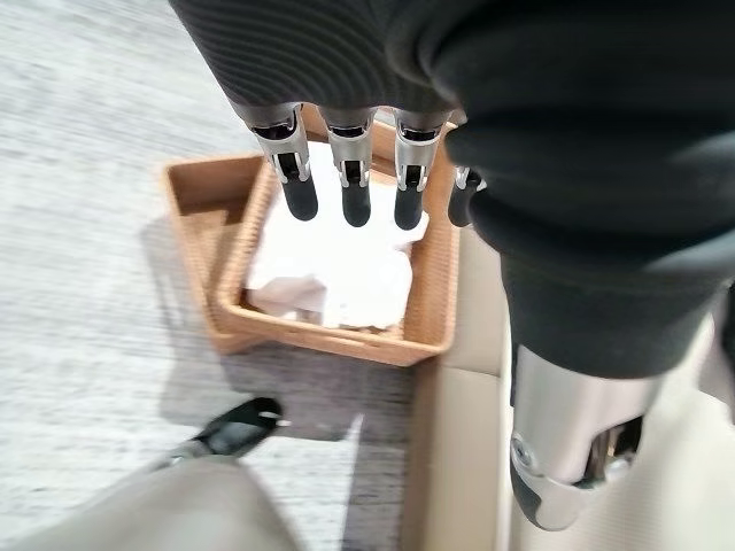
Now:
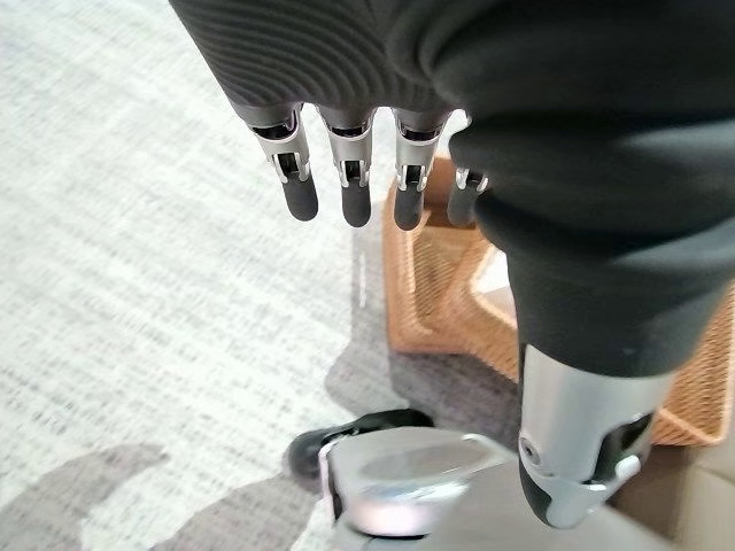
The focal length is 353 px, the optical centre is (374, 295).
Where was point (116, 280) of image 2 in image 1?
out of view
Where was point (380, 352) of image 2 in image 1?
[210, 361]
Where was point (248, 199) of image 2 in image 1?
[7, 255]
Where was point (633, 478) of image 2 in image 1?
[422, 389]
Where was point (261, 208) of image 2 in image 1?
[26, 260]
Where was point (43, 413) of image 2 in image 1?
out of view
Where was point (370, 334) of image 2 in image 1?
[194, 348]
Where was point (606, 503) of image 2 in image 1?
[413, 414]
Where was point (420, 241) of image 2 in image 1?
[220, 243]
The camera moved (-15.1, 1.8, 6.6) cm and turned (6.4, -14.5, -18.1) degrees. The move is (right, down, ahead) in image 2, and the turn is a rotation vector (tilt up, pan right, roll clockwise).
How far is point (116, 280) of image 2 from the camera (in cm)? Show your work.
Same point in image 1: out of view, so can't triangulate
Estimated depth ≈ 48.4 cm
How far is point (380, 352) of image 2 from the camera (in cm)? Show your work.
Same point in image 1: (210, 361)
Lens distortion: small
Corrected for the turn = (210, 361) rotated by (-6.4, 14.5, 18.1) degrees = (289, 357)
Parallax in x = 289 - 380 = -91 px
Pixels from centre = 289 - 374 = -85 px
Depth = (focal length × move right - pixels from centre × move ahead) / parallax = (353 × (-15.1) - (-85) × 6.6) / (-91) = (-5330.3 - (-561)) / (-91) = -4769.3 / (-91) = 52.4 cm
